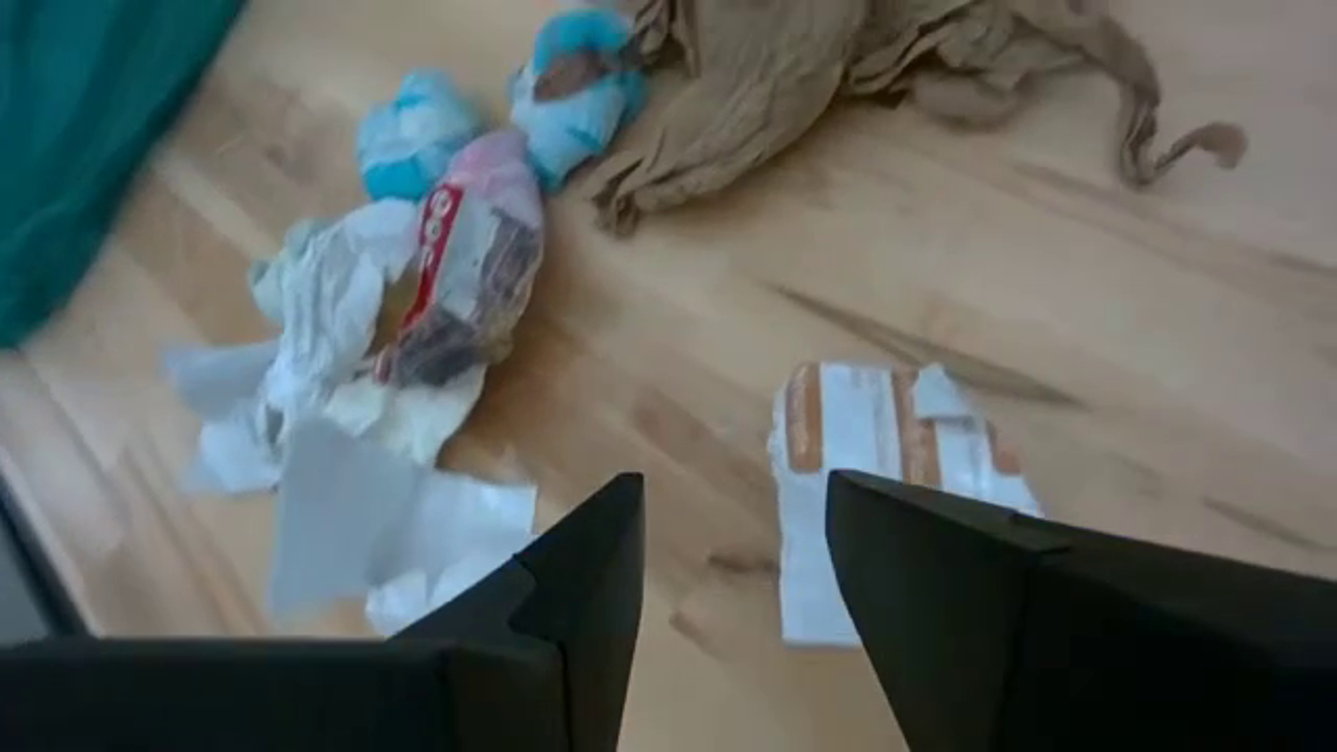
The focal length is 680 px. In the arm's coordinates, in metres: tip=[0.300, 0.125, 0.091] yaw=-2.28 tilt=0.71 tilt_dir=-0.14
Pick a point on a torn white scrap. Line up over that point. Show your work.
Torn white scrap: at (886, 448)
Going straight down, the gripper lands at: (851, 510)
Gap right in the picture ≈ 0.013 m
Gap up in the picture ≈ 0.016 m
Picture right, in the arm's axes = (cos(yaw), sin(yaw)) = (cos(-2.28), sin(-2.28)) = (-0.651, -0.759)
Picture up, in the arm's axes = (-sin(yaw), cos(yaw)) = (0.759, -0.651)
Move = gap right × picture right + gap up × picture up = 0.013 × (-0.651, -0.759) + 0.016 × (0.759, -0.651) = (0.004, -0.020) m
New position = tip + move = (0.300, 0.125) + (0.004, -0.020) = (0.304, 0.105) m
Length of the move = √(0.004² + (-0.020)²) = 0.02040 m
Lined up already (within 0.02 m)? 0.02040 ≥ 0.02, so no
